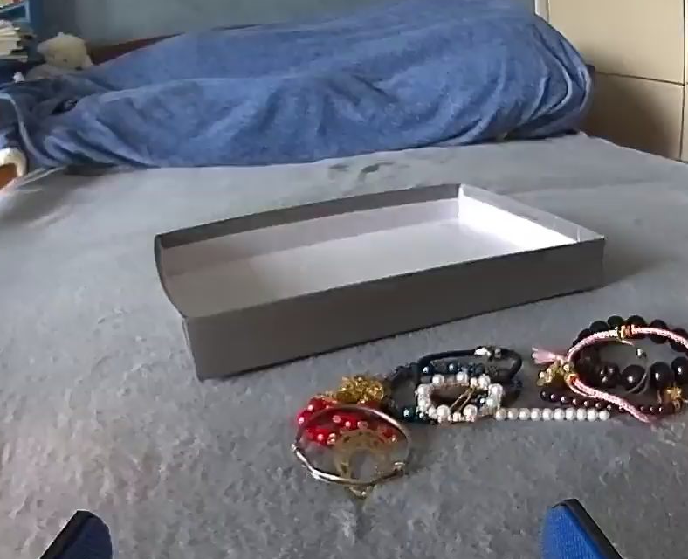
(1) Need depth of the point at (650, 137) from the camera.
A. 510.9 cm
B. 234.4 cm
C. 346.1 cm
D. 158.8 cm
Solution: D
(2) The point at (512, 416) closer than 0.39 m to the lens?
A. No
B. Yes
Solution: B
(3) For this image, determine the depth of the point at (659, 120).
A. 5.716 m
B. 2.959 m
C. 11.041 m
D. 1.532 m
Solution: D
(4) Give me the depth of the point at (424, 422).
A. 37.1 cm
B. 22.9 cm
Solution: B
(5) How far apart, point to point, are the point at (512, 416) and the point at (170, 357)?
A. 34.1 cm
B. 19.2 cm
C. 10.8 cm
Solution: B
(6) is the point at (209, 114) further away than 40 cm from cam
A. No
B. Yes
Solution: B
